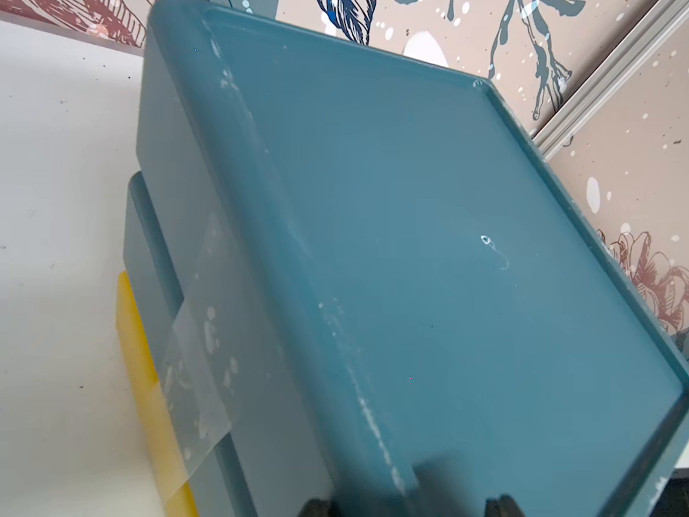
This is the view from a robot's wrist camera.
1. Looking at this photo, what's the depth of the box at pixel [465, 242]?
The depth is 0.155 meters.
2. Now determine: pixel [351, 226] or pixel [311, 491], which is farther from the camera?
pixel [351, 226]
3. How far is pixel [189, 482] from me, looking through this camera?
About 0.184 meters.
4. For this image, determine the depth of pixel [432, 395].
Estimated at 0.110 meters.
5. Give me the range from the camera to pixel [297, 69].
Close to 0.163 meters.
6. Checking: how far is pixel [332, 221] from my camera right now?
0.130 meters, roughly.
